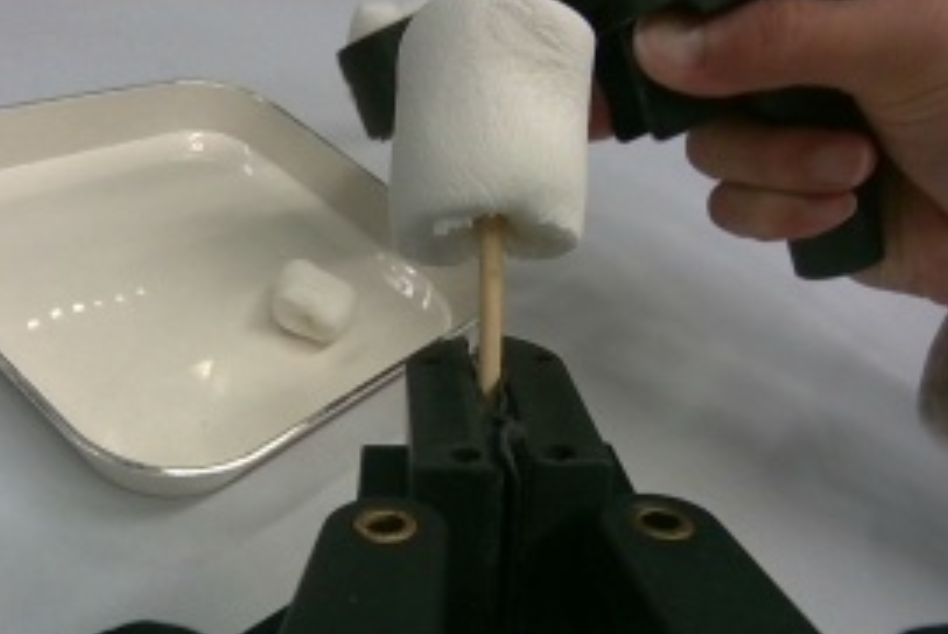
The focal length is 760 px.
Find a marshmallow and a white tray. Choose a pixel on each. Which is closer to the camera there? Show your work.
Marshmallow: pixel (494, 47), depth: about 10.7 cm
White tray: pixel (92, 218), depth: about 24.2 cm
Comparison: 10.7 < 24.2
Closer: marshmallow
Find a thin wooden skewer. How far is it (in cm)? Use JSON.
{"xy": [491, 225], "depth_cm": 11.9}
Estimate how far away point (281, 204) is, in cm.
27.9
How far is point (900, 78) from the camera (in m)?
0.172
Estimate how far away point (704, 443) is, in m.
0.259
